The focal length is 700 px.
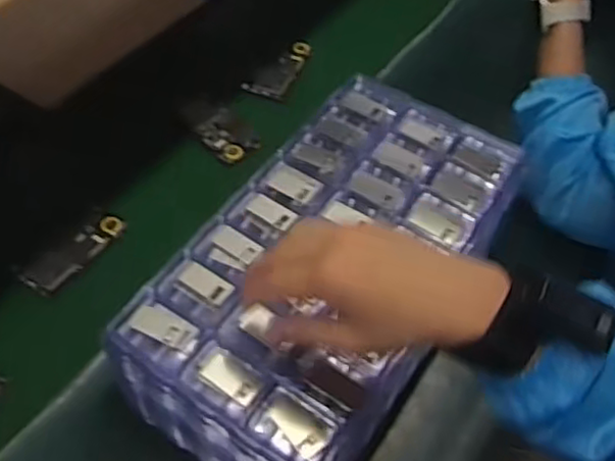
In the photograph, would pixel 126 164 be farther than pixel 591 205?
Yes

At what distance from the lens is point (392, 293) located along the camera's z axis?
427mm

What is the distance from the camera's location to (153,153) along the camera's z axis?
0.833 m

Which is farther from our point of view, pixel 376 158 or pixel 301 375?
pixel 376 158

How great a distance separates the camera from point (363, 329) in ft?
1.432

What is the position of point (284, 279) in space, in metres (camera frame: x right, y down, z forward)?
(-0.015, 0.032, 0.445)

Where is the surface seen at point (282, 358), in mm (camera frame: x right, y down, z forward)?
(-20, 100, 544)

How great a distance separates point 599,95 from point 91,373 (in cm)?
59.0

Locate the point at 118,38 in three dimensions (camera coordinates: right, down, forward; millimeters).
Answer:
(-274, -279, 1002)

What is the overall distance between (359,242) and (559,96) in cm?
42.4

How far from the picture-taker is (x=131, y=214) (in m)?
0.792

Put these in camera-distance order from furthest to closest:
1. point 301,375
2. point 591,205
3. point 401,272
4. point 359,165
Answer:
1. point 591,205
2. point 359,165
3. point 301,375
4. point 401,272

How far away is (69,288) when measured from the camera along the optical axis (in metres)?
0.734

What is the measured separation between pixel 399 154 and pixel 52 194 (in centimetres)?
39.5

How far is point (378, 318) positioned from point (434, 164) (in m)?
0.288

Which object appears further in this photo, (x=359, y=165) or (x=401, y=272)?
(x=359, y=165)

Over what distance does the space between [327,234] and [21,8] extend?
0.785m

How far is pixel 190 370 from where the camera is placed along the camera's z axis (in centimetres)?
53.2

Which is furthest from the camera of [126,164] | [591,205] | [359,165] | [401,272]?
[126,164]

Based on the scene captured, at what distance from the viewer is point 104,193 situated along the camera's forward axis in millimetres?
800

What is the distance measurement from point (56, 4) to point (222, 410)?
75.2 centimetres

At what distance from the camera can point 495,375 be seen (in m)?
0.452

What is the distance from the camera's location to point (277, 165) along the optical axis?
656mm
